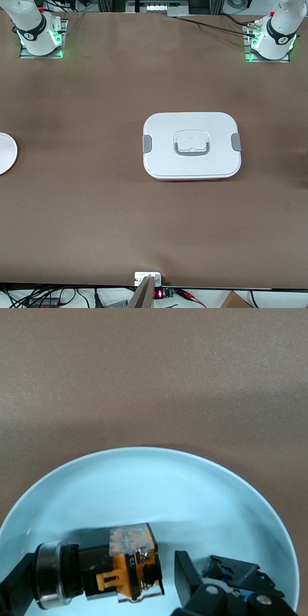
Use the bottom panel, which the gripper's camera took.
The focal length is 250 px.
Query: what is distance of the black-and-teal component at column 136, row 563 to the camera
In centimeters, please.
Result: Approximately 12.6cm.
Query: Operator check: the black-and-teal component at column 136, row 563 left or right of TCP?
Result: Right.
